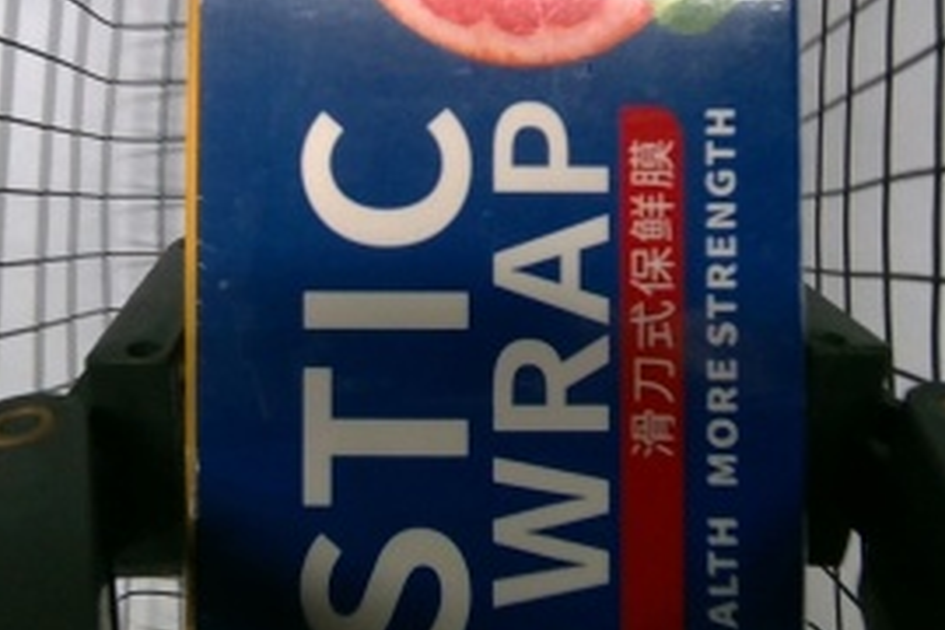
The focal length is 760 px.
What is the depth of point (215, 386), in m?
0.058
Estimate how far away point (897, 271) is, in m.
0.139
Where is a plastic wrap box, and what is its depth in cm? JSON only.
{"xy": [495, 327], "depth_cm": 5.7}
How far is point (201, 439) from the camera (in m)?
0.058
